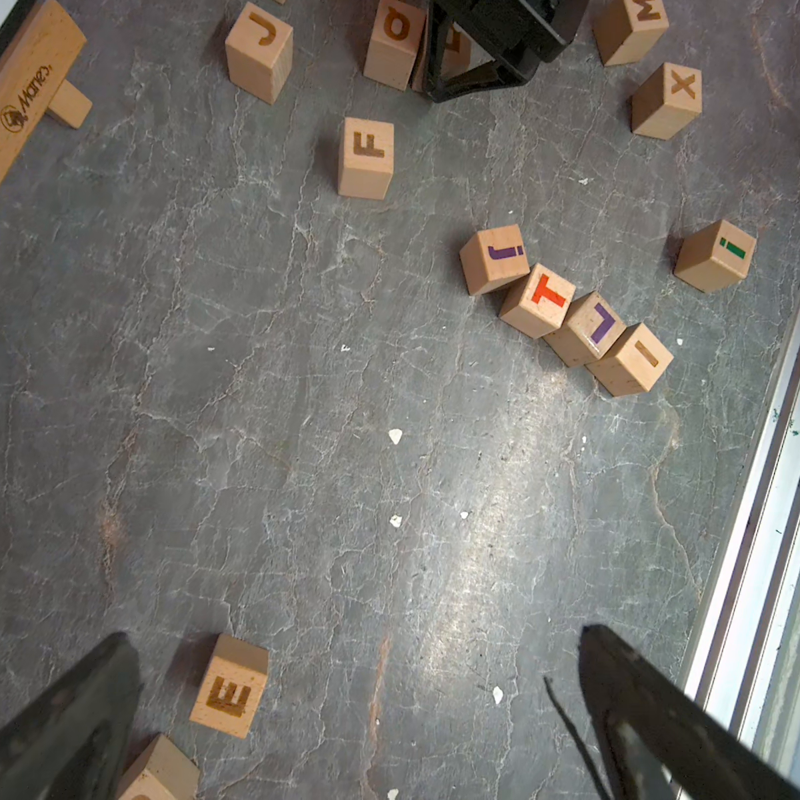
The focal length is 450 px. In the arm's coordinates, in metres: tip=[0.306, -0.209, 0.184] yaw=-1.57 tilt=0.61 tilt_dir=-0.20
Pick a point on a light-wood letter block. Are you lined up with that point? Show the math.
Light-wood letter block: pixel (237, 676)
Going straight down, the gripper lands at: (317, 527)
Offset right in the image ≈ -0.041 m
Offset up in the image ≈ -0.063 m
Image right, in the arm's axes = (cos(yaw), sin(yaw)) = (cos(-1.57), sin(-1.57)) = (0.001, -1.000)
Image up, in the arm's axes = (-sin(yaw), cos(yaw)) = (1.000, 0.001)
Move = offset right * image right + offset up * image up = -0.041 * (0.001, -1.000) + (-0.063) * (1.000, 0.001) = (-0.063, 0.041) m
Goal = tip + move = (0.306, -0.209) + (-0.063, 0.041) = (0.243, -0.168) m
Distance to move = sqrt((-0.063)^2 + 0.041^2) = 0.075 m
Lined up (within 0.02 m)? 0.075 >= 0.02, so no
